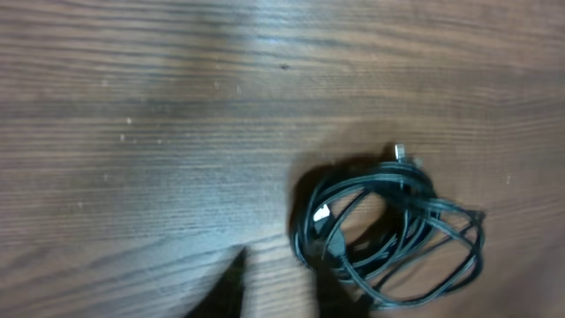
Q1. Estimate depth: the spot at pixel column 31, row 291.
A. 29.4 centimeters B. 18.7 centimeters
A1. B

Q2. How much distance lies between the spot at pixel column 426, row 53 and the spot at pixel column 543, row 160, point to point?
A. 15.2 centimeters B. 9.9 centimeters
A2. A

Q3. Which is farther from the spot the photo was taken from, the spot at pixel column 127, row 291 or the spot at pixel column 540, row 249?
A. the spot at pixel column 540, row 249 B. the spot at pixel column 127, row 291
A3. A

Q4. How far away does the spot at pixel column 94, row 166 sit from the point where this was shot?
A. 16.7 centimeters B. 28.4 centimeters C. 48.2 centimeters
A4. A

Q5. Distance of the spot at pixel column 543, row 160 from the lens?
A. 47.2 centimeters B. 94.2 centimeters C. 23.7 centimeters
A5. C

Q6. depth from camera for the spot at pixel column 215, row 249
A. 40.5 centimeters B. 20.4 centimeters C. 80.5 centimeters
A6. B

